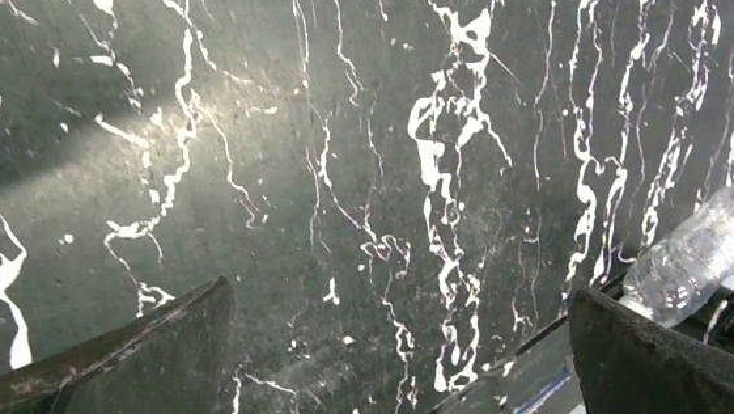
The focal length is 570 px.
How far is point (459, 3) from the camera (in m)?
0.271
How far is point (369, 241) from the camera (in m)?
0.289
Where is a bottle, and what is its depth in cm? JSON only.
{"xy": [675, 274], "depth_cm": 50.2}
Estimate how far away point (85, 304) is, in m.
0.207
